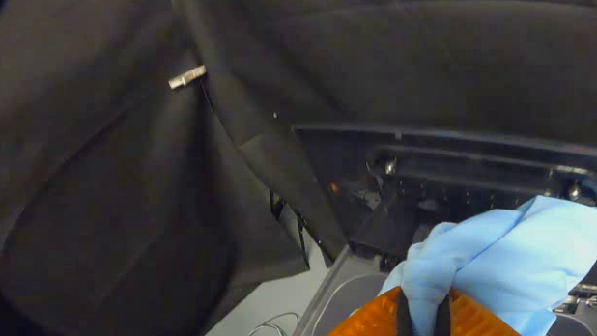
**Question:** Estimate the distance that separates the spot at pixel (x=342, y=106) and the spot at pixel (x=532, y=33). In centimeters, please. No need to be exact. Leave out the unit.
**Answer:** 42

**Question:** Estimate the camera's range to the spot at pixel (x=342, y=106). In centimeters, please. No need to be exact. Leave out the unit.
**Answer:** 67

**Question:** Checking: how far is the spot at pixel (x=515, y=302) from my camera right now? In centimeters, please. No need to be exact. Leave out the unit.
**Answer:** 10

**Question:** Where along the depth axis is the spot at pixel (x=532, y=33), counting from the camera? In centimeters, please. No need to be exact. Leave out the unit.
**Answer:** 32

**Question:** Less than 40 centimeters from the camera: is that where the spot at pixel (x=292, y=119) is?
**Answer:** No

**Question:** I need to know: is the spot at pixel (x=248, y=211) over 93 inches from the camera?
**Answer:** No

